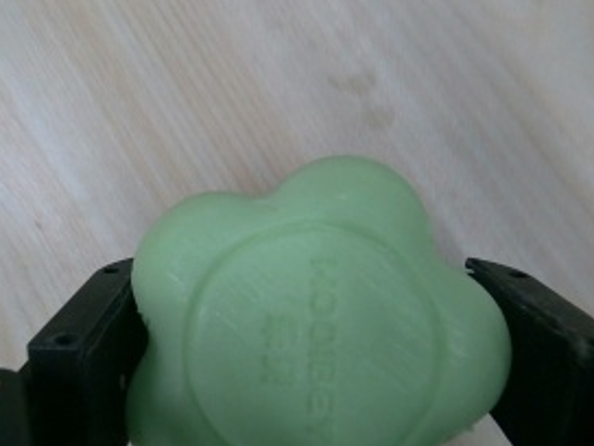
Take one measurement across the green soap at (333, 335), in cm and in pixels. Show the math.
Real span: about 5.5 cm
Opposite edges: (151, 335), (505, 335)
Apparent span = 505 - 151 = 354 px
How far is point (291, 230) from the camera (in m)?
0.068
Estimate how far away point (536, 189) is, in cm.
12.4
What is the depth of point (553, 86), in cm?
12.4
